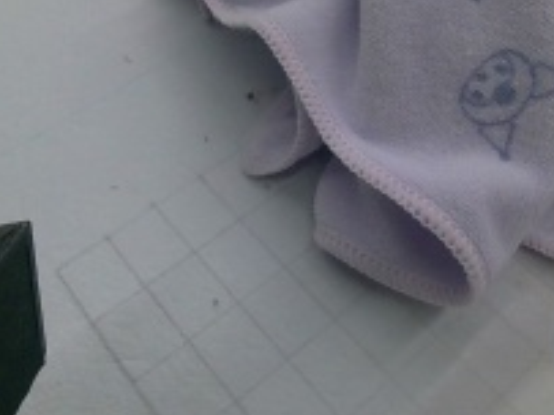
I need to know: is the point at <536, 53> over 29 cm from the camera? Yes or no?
no

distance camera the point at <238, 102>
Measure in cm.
23.2 cm

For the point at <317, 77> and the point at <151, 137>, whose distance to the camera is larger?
the point at <151, 137>

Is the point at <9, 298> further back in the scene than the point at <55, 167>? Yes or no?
no

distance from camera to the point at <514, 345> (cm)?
17.8 cm

